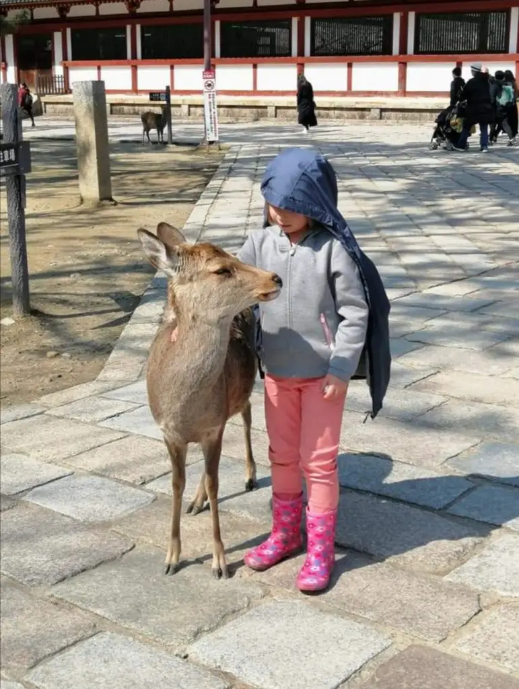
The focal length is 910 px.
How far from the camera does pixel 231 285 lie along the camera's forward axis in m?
2.82

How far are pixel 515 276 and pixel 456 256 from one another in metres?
0.85

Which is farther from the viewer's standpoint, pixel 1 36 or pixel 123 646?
pixel 1 36

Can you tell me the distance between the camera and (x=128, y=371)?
5.46 m

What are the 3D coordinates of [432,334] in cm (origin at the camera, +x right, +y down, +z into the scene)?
(110, -7, 576)

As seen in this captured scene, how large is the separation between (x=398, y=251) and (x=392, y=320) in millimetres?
2222

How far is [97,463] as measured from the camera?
4098 mm

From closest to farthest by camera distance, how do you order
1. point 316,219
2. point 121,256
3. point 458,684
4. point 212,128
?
point 458,684 < point 316,219 < point 121,256 < point 212,128

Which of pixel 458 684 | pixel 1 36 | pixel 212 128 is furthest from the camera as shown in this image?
pixel 1 36

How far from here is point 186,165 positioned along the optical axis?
54.1 ft

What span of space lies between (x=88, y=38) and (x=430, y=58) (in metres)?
13.9

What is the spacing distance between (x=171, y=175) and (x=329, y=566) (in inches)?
504

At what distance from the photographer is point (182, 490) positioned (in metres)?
3.18

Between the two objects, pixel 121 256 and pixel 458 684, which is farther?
pixel 121 256

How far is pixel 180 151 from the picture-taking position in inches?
758

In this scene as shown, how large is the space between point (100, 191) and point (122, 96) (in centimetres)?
2195

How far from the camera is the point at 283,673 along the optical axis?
98.6 inches

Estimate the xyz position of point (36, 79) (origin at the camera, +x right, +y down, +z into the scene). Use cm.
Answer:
(-867, -1027, 3519)

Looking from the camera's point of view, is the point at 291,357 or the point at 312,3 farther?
the point at 312,3

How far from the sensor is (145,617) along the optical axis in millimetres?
2850

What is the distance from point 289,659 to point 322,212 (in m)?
1.33

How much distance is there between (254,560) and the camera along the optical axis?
311cm

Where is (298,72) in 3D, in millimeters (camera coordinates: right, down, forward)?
(1247, -8697, 28984)
